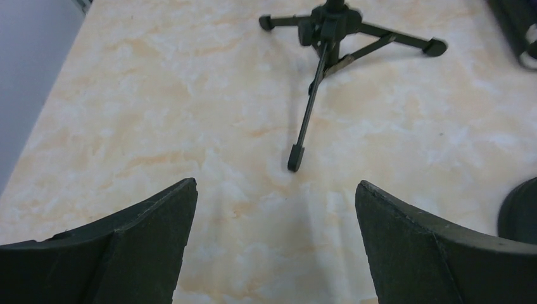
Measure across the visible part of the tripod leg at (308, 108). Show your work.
True span ≈ 10.7 cm
Edges: (291, 171), (327, 42)
Span in pixels = √((327 − 291)² + (171 − 42)²) = 134 px
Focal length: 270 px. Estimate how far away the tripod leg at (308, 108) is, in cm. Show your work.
Depth = focal length × true span / span in pixels = 270 × 10.7 / 134 = 21.6 cm
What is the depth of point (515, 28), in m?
0.253
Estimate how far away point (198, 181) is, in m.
0.234
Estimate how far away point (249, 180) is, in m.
0.228
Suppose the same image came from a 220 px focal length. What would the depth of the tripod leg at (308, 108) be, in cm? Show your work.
Depth = focal length × true span / span in pixels = 220 × 10.7 / 134 = 17.6 cm
